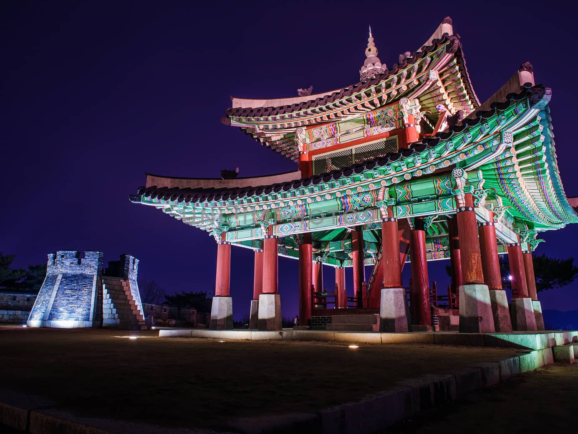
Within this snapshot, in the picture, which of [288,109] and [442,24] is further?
[288,109]

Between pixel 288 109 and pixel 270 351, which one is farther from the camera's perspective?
pixel 288 109

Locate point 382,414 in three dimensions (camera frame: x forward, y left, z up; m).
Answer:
(2.88, -0.68, -1.44)

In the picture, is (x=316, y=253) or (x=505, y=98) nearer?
(x=505, y=98)

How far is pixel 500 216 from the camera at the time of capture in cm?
1419

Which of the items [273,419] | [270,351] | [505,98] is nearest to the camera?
[273,419]

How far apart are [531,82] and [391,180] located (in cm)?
456

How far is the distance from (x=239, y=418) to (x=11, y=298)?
34.7 m

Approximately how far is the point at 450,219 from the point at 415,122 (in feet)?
13.5

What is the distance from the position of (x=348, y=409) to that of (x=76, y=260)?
107ft

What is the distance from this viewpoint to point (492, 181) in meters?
12.2

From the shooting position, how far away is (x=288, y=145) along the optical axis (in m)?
17.8

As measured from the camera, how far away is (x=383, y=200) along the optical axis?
12.6 m

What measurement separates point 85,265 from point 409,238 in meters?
25.5

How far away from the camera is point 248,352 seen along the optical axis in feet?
24.1

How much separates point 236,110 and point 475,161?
31.5 feet

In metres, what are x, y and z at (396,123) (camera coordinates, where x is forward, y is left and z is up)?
(14.31, -3.91, 3.42)

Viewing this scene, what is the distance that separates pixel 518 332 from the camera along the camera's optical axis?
948 cm

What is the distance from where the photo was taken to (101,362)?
17.3 ft

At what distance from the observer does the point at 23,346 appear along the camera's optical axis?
7.87 metres

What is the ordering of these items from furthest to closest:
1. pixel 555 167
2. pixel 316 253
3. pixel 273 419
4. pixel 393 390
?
pixel 316 253
pixel 555 167
pixel 393 390
pixel 273 419

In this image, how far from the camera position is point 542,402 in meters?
3.93

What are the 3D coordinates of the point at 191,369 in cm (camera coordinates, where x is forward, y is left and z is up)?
(473, 119, -185)
